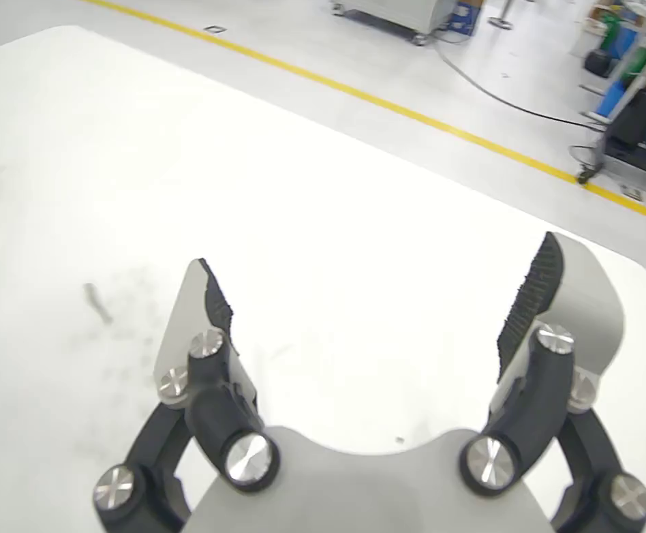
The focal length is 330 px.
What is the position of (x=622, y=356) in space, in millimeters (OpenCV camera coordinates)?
(280, 86, 275)

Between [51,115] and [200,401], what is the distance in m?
0.51

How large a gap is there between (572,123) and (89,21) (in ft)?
11.26

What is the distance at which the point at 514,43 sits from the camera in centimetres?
285.1

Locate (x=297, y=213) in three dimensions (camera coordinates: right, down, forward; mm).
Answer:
(-24, -57, 346)

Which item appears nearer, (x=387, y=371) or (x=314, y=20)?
(x=387, y=371)

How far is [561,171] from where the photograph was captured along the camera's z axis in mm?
1596

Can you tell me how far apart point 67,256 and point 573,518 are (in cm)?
36.4

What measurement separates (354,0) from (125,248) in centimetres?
323.3

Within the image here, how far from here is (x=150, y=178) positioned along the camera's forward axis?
35.9 centimetres

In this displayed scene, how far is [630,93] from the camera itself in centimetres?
175.7

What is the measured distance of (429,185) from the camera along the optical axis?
38.9 centimetres

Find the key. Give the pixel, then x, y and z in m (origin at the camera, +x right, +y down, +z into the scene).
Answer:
[96, 302], at (-0.178, 0.028, 0.274)

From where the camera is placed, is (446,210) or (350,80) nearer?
(446,210)

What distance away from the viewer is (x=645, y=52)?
1.96 meters

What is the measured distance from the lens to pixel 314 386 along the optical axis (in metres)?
0.25

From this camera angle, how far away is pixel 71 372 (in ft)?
0.80

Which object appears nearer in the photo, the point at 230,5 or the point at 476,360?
the point at 476,360
